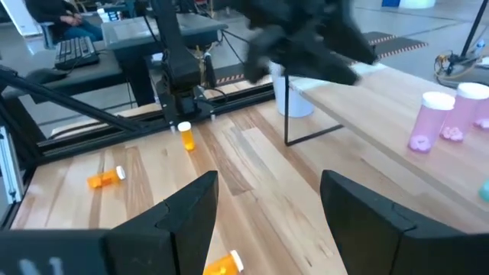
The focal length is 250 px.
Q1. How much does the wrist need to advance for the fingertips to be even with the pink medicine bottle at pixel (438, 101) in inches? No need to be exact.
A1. ~6 in

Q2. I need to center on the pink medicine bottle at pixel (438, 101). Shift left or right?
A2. Right

